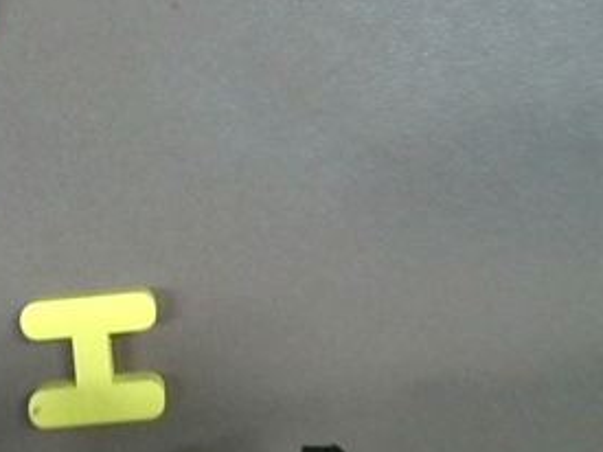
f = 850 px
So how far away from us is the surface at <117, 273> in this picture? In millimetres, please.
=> Around 200mm.
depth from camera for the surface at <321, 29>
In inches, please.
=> Around 8.1in.
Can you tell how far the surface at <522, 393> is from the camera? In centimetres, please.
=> Around 21.4cm.
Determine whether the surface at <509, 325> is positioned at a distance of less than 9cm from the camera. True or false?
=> False.
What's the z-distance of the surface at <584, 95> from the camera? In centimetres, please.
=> Around 21.5cm.
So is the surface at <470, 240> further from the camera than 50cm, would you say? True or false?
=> False.
